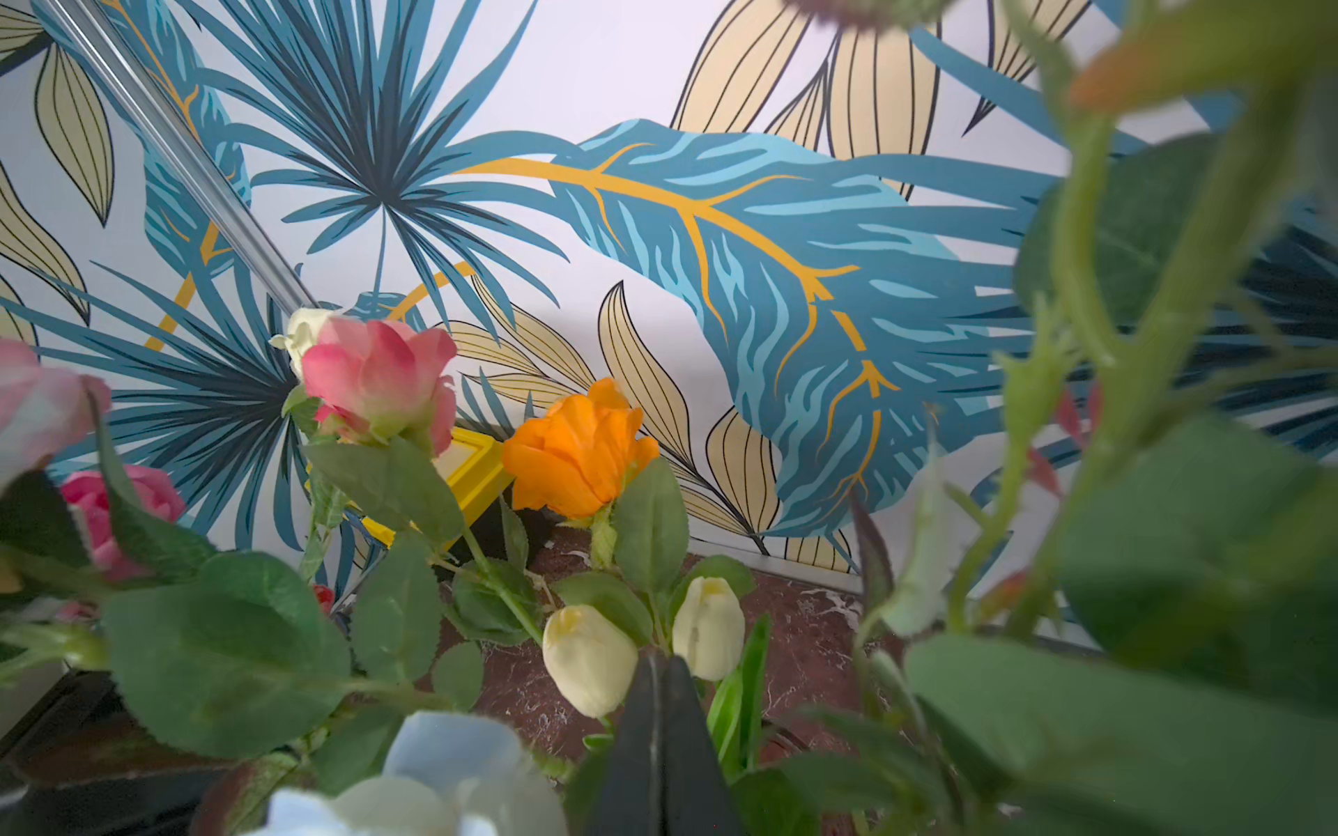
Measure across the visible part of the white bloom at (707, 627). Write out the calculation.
True size ≈ 3.0 cm
Endpoints: (674, 621), (744, 635)
Apparent size = √((744 - 674)² + (635 - 621)²) = 71 px
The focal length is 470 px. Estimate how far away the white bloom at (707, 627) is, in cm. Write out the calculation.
Distance = focal length × true size / apparent size = 470 × 3.0 / 71 = 19.9 cm
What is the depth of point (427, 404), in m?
0.24
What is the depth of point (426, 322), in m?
0.64
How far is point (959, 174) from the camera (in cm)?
29.5
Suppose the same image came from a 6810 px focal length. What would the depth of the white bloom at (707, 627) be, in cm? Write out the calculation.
Distance = focal length × true size / apparent size = 6810 × 3.0 / 71 = 287.7 cm
